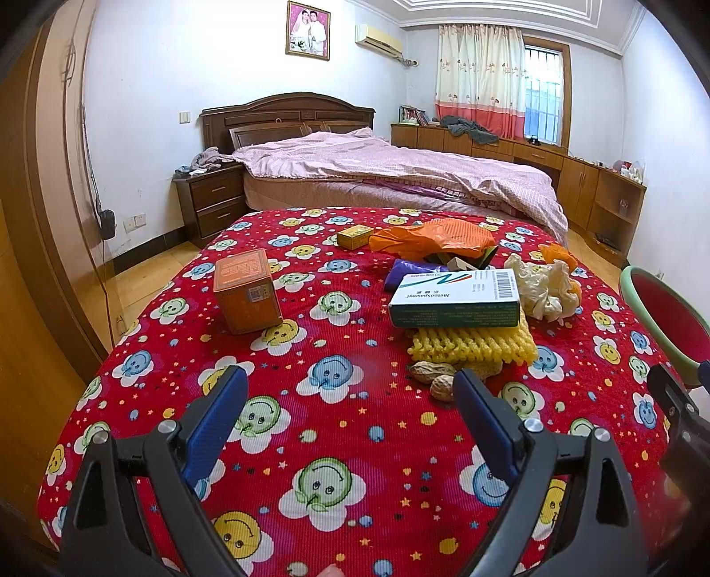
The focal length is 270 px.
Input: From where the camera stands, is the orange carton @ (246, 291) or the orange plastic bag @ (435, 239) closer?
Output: The orange carton.
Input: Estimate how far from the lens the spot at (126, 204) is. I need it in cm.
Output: 131.3 centimetres.
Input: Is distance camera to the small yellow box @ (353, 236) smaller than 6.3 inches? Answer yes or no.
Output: No.
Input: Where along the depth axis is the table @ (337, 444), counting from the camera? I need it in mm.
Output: 127 millimetres.
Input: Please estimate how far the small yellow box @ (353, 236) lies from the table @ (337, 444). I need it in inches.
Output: 9.3 inches.
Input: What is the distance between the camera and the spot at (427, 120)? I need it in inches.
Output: 123.7 inches.
